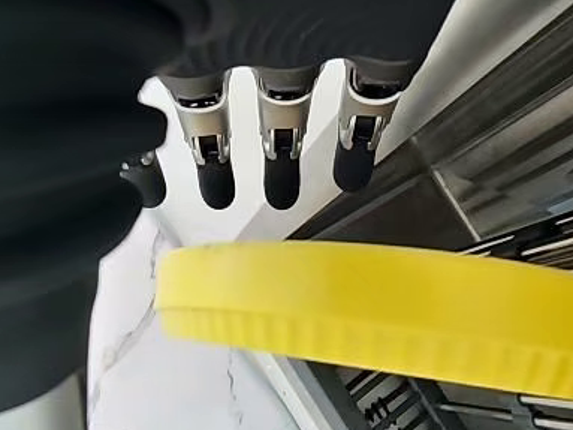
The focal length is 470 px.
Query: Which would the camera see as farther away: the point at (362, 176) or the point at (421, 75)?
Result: the point at (421, 75)
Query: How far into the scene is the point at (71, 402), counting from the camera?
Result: 3.0 in
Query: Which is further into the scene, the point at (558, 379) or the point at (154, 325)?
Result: the point at (154, 325)
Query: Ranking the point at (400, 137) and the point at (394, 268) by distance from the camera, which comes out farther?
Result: the point at (400, 137)
